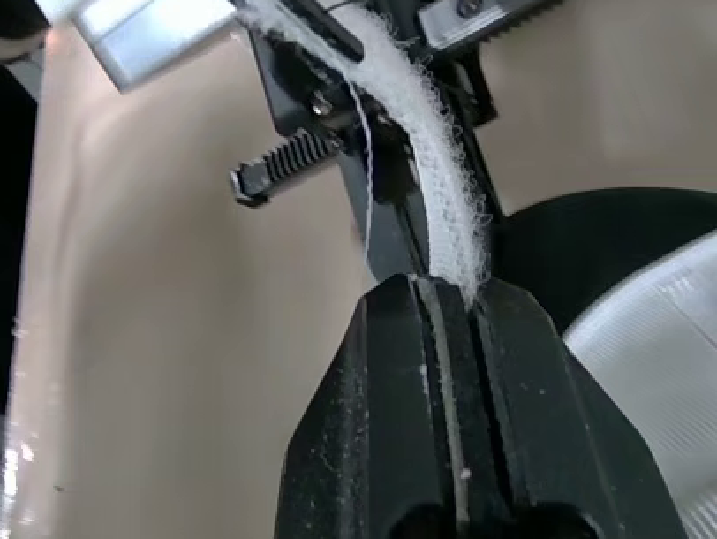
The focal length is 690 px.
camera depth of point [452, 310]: 0.08 m
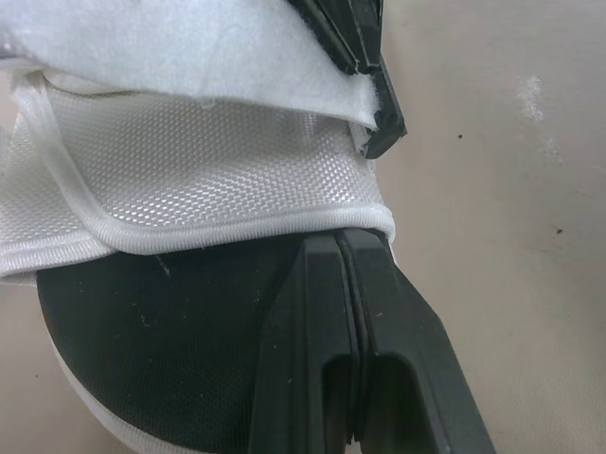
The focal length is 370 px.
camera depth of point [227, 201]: 0.09 m
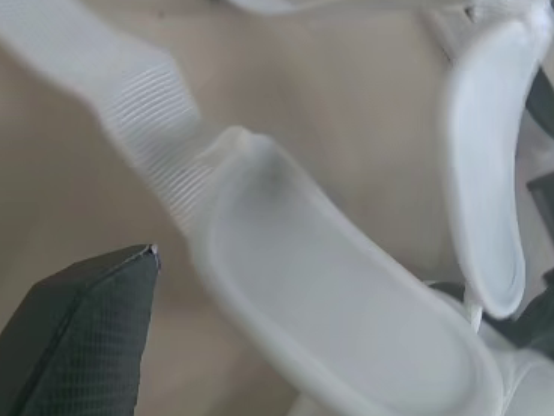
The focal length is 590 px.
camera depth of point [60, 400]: 0.06 m
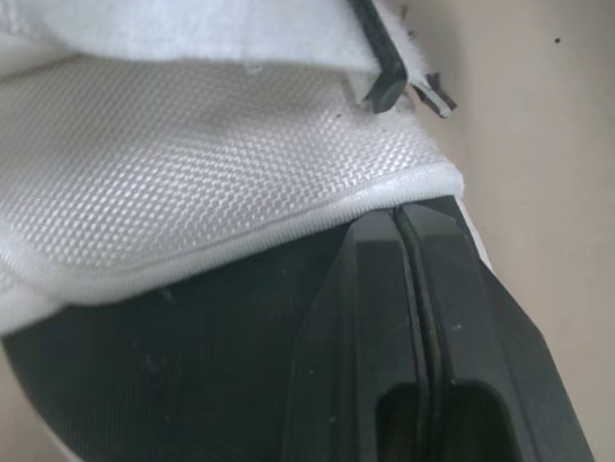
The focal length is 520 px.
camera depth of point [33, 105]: 0.09 m
